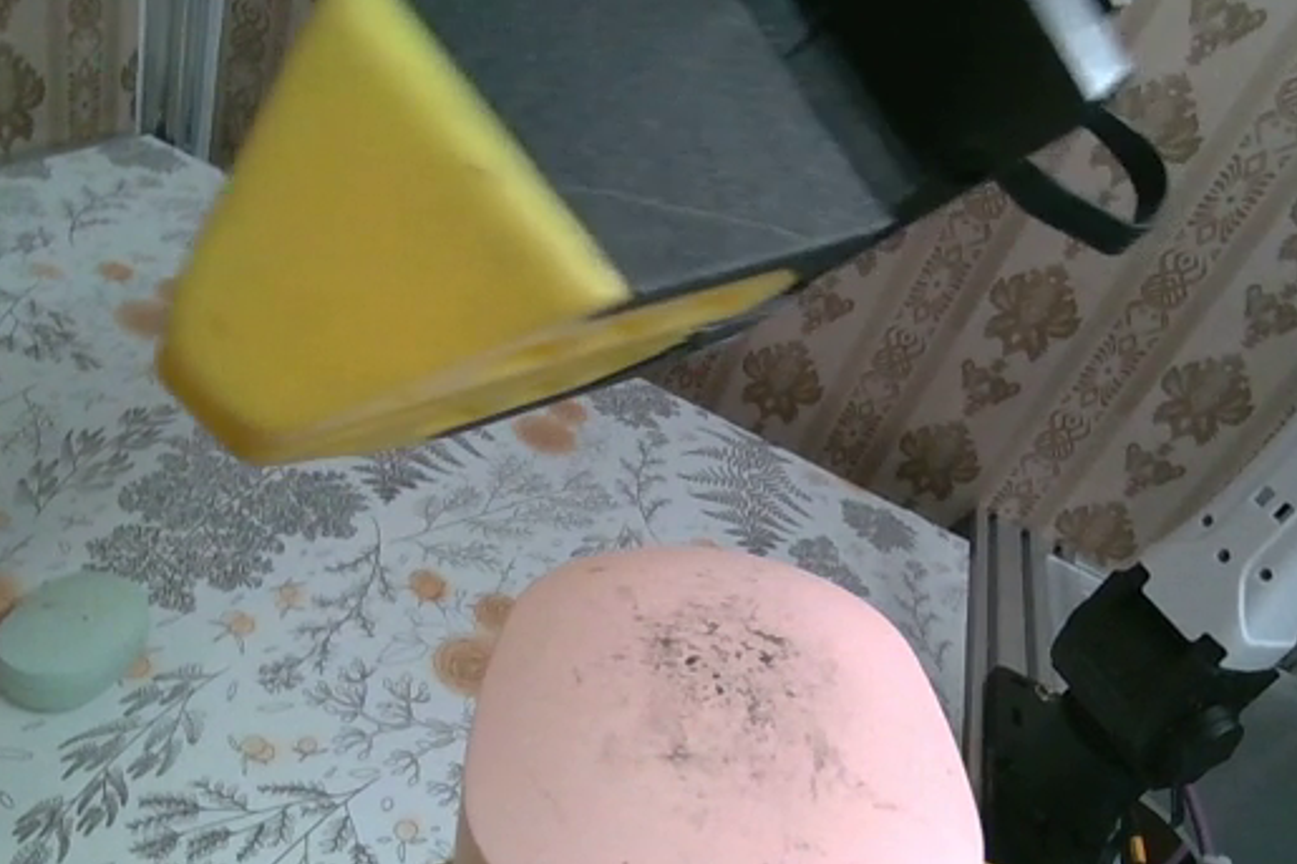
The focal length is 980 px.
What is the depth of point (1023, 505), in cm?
78.7
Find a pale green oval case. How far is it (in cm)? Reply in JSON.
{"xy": [71, 638], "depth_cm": 36.3}
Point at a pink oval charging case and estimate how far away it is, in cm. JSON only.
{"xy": [713, 812], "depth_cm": 6.6}
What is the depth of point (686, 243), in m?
0.09
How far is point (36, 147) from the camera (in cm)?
69.6
